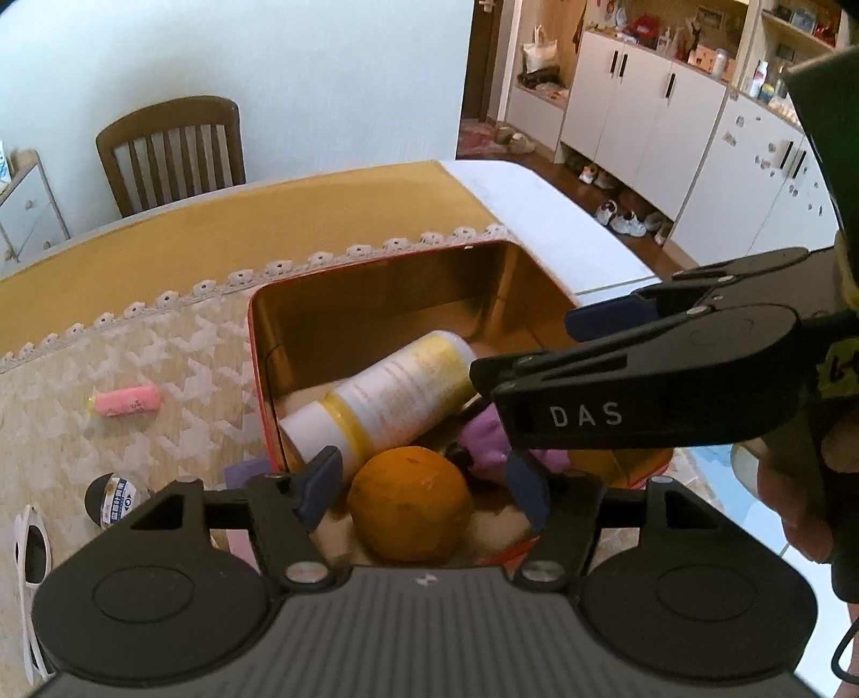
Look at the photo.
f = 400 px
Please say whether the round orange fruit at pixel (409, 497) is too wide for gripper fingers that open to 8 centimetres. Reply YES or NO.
NO
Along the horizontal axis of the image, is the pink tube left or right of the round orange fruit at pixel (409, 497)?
left
